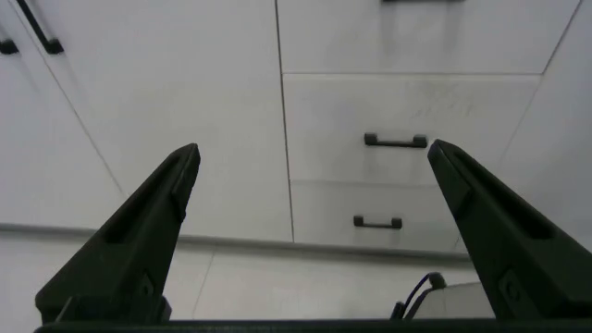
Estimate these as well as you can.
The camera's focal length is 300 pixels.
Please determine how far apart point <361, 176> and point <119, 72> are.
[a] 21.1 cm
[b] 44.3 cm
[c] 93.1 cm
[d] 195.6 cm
b

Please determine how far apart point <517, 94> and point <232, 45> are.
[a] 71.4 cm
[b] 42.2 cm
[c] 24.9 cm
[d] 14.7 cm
b

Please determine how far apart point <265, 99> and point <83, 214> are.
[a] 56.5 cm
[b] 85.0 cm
a

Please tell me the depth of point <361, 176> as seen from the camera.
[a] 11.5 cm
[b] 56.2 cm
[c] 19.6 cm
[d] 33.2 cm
b

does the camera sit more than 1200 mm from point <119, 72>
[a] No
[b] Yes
a

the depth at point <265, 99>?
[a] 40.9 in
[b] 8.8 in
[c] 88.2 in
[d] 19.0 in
d

